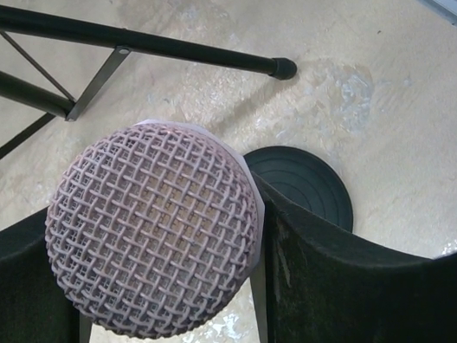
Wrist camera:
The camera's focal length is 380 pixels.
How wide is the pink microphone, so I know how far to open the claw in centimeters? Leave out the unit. 4.5
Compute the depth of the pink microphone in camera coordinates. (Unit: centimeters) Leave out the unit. 7.9
